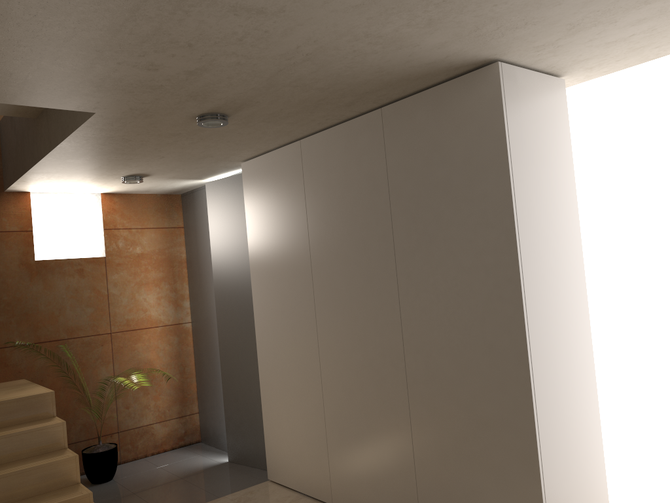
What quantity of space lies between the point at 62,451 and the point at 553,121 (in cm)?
367

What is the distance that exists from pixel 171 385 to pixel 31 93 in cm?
370

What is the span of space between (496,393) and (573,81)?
1.77m

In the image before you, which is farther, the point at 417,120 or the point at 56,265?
the point at 56,265

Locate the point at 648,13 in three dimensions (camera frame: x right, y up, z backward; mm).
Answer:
(1278, 969, -2364)

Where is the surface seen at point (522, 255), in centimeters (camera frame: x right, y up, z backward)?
(88, -2, -272)

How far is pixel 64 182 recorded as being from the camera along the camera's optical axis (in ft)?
15.7

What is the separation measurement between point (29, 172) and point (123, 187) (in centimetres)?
104

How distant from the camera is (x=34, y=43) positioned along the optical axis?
6.98ft

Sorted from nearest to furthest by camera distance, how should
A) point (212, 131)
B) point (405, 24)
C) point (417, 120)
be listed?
point (405, 24) → point (417, 120) → point (212, 131)

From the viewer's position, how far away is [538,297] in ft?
9.11

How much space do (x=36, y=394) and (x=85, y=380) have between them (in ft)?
3.84

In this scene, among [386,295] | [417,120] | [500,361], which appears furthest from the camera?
[386,295]

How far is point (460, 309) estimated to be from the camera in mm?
2973

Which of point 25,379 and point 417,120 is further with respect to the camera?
point 25,379

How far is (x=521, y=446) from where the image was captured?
2.73 m

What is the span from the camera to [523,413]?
272 cm

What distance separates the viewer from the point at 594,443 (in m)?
2.99

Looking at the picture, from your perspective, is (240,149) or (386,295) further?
(240,149)

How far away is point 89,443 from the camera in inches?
205

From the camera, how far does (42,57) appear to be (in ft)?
7.43

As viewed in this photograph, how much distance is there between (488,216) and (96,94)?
196cm

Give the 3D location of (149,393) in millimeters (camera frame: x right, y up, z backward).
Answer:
(-1785, -1369, -5584)
